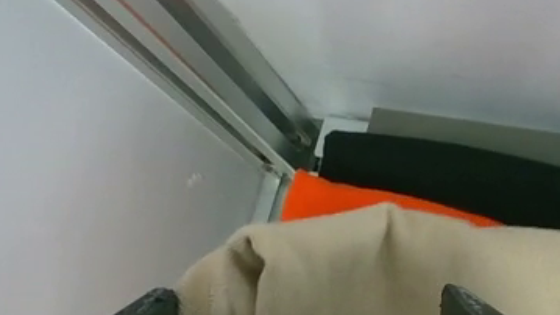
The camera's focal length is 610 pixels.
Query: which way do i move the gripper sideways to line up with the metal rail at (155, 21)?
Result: Left
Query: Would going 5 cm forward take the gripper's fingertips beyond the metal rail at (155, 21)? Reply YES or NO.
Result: NO
